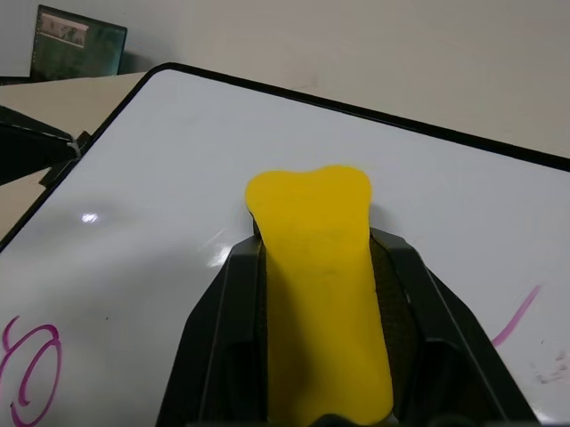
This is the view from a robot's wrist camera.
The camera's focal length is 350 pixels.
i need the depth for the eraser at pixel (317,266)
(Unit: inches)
3.6 inches.
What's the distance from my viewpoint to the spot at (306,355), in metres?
0.084 metres.
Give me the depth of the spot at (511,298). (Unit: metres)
0.098 metres.
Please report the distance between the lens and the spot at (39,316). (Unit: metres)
0.133 metres.
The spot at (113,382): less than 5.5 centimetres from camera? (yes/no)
No.
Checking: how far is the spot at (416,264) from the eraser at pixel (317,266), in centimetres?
2.5 centimetres.
